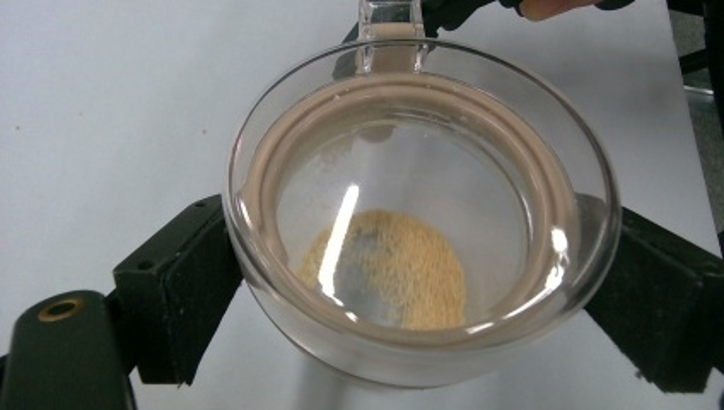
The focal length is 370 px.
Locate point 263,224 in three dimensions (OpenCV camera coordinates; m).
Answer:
(-0.019, 0.004, 0.072)

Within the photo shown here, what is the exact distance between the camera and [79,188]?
7.45 inches

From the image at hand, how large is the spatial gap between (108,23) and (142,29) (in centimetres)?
2.4

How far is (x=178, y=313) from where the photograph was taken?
0.224ft

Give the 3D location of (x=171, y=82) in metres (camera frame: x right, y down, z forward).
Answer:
(-0.115, -0.074, 0.222)

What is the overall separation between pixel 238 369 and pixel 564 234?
5.46 inches

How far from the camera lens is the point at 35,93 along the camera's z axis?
0.215 m

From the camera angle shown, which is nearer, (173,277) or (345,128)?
(173,277)

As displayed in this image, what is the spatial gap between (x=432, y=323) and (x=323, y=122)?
0.112 meters

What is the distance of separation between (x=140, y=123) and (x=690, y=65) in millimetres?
1344

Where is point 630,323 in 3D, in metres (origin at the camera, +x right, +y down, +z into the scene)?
(0.053, 0.024, 0.073)

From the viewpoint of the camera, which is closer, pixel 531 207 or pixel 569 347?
pixel 531 207

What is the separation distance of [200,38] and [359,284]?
191 millimetres

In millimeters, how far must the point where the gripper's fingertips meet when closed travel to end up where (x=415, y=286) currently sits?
69

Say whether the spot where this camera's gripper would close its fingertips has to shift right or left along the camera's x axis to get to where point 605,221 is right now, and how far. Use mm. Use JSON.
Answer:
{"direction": "right", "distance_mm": 40}

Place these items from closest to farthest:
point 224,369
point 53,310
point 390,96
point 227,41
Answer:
point 53,310 < point 390,96 < point 224,369 < point 227,41

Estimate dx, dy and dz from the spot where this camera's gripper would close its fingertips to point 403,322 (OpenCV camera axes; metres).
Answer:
(0.008, 0.049, 0.051)

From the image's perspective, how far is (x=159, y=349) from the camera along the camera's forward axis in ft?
0.220

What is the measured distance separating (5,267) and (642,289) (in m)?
0.241

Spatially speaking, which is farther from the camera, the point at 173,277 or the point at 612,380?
the point at 612,380

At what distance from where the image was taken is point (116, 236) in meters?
0.179

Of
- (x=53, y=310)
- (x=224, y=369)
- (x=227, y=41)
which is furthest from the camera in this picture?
(x=227, y=41)

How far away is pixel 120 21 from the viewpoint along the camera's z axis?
243mm

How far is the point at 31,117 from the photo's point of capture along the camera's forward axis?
208mm

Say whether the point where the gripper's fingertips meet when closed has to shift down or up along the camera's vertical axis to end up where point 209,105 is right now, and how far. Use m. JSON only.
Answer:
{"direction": "up", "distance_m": 0.061}

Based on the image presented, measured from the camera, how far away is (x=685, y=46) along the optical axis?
3.828 ft

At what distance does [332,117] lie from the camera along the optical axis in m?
0.085
